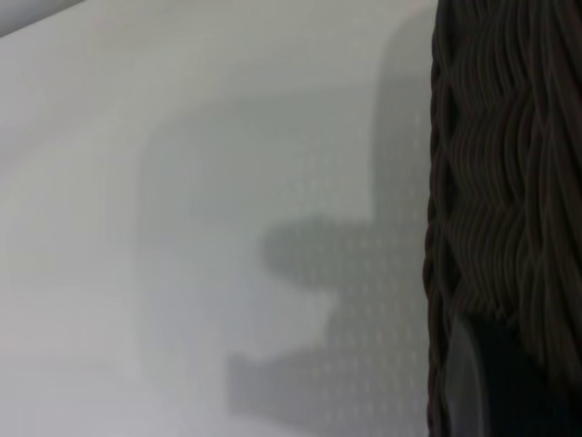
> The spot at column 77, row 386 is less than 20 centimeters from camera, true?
No.
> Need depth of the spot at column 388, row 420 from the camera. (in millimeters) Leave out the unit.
262
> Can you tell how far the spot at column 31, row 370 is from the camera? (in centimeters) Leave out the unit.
28.9
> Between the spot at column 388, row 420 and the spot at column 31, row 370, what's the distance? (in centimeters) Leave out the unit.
18.2
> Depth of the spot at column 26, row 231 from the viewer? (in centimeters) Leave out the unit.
30.2
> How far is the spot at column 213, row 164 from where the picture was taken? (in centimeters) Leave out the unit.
29.4
